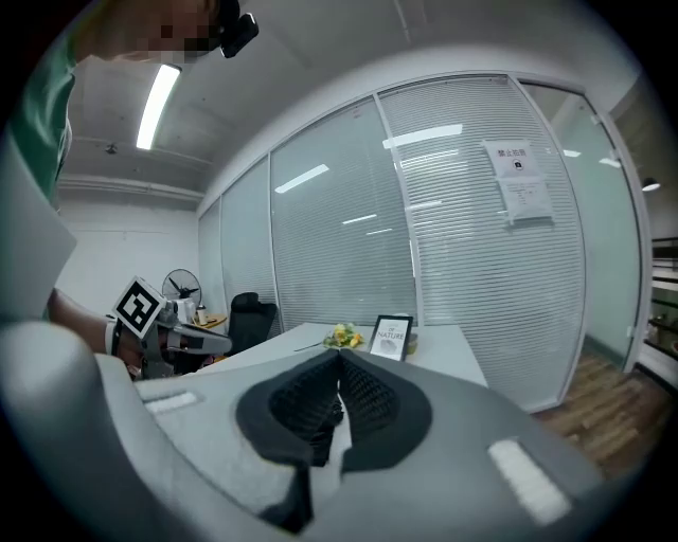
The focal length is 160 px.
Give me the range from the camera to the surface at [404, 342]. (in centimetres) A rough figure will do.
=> Around 54 centimetres.
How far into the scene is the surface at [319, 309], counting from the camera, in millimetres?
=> 1133 millimetres or so.
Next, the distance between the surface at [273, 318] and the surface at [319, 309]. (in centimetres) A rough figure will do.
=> ~44 centimetres
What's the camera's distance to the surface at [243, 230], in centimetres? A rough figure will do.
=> Somewhere near 157 centimetres.
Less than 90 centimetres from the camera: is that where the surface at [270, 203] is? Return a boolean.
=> false
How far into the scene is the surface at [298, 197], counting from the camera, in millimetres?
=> Roughly 1187 millimetres from the viewpoint.
